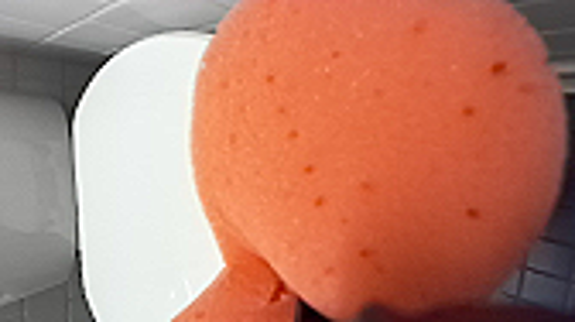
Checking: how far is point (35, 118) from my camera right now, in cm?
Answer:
47.7
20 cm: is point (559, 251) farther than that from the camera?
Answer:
Yep
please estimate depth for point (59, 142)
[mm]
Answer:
487
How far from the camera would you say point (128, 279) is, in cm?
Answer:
38.2
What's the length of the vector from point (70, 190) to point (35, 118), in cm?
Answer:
12.6
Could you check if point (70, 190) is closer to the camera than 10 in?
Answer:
Nope
